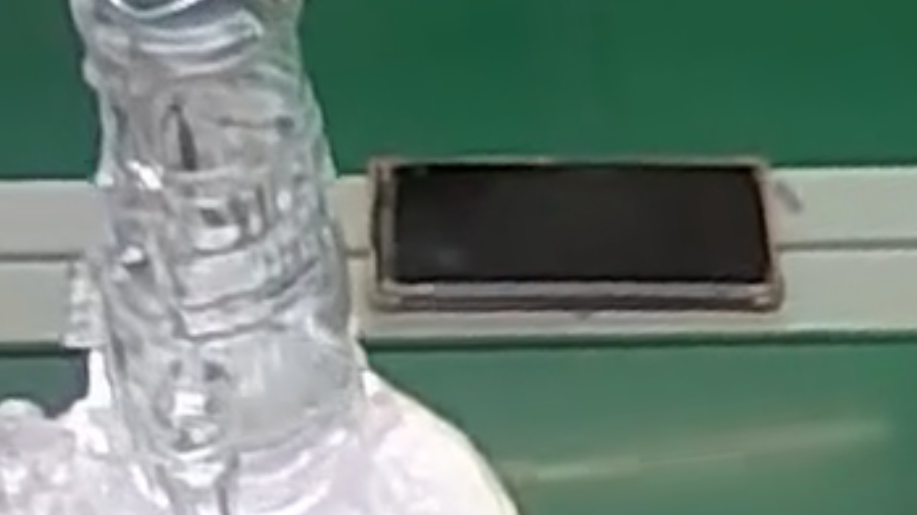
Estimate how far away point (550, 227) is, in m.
0.803
